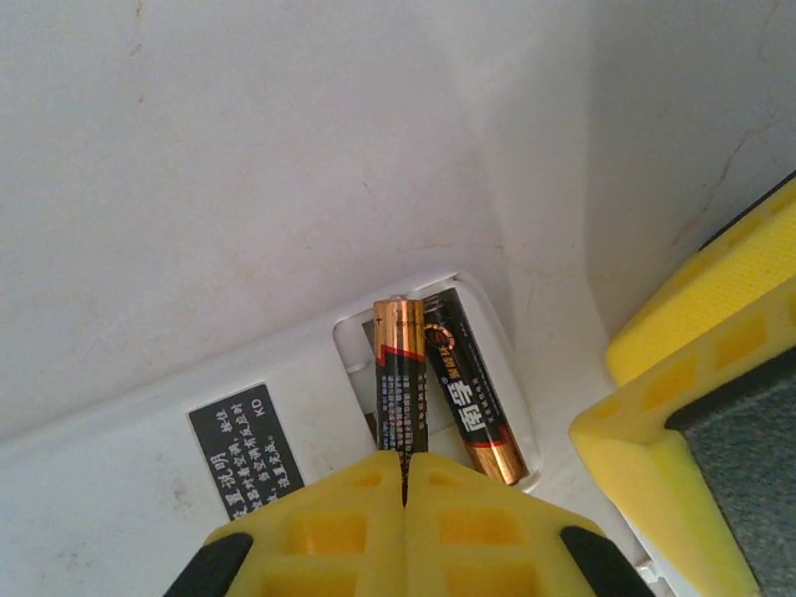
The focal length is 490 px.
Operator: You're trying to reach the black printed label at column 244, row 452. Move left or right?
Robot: left
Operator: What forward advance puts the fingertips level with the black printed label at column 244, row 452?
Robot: ~8 mm
